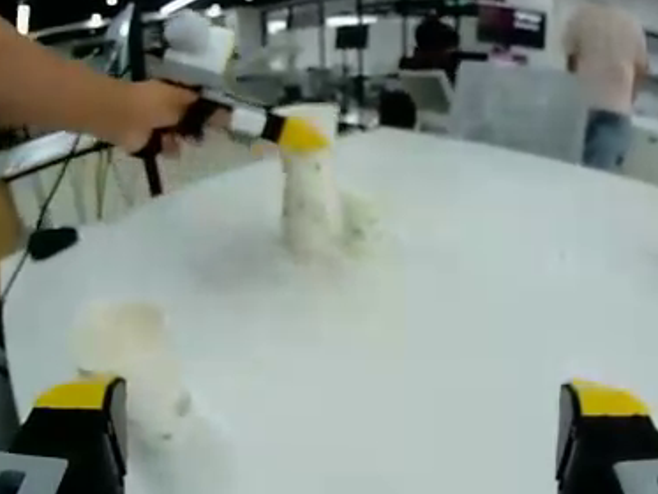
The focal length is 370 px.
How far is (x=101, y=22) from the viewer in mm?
4672

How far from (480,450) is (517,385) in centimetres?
7.7

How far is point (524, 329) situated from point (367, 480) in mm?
223

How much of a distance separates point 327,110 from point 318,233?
5.71 inches

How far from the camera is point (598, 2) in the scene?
52.82 inches

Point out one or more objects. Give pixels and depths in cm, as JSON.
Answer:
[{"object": "upright white cup", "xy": [316, 209], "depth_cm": 42.4}, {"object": "white table", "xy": [463, 321], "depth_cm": 36.0}, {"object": "smaller pale cup", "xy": [364, 217], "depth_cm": 45.4}]

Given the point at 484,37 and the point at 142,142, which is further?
the point at 484,37

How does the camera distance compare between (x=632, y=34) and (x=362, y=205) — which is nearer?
(x=362, y=205)

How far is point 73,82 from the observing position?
10.12 inches

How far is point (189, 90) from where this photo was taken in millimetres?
331

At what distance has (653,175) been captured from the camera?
5.938 feet

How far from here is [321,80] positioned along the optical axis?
5632mm

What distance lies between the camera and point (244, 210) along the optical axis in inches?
24.95

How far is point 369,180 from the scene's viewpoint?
754 millimetres

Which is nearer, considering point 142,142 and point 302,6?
point 142,142

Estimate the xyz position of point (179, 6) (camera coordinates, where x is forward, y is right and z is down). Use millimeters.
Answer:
(4996, -2581, -4018)

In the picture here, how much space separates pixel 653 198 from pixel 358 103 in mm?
5377

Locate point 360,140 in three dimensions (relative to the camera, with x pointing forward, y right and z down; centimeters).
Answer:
(109.3, 9.6, -32.1)
